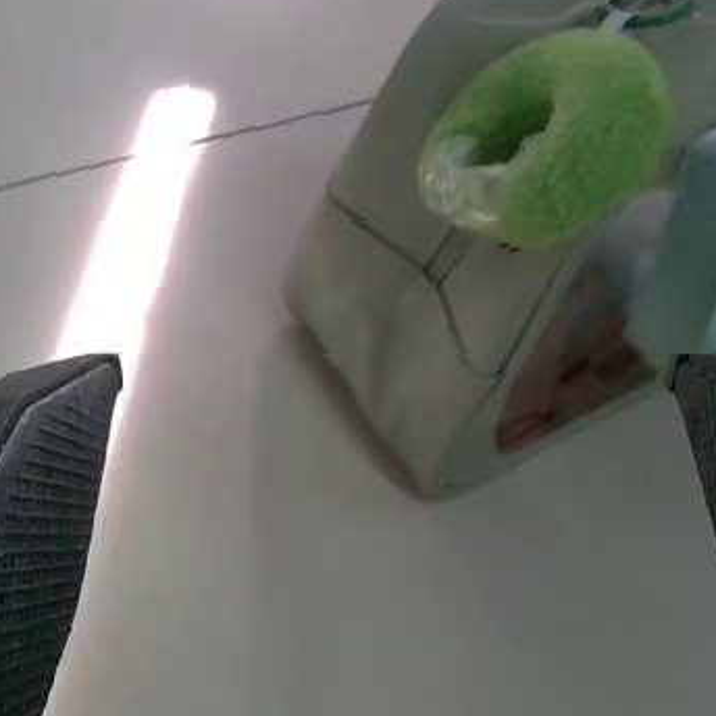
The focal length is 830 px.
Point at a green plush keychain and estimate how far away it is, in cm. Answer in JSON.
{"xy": [556, 134], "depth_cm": 18.2}
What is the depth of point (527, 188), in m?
0.18
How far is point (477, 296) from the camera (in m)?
0.23
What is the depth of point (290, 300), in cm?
30.0
